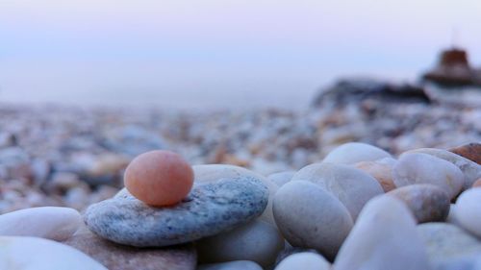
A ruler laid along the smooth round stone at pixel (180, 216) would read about 5.5 cm.
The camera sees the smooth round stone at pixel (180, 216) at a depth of 25.0 cm.
